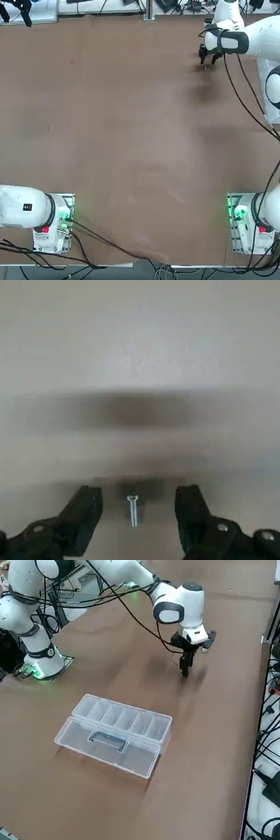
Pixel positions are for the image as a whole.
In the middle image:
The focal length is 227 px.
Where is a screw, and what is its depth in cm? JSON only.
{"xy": [133, 508], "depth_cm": 18.0}
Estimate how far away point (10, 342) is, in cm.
16.2
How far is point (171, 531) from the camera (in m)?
0.186
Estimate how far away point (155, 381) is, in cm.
16.9
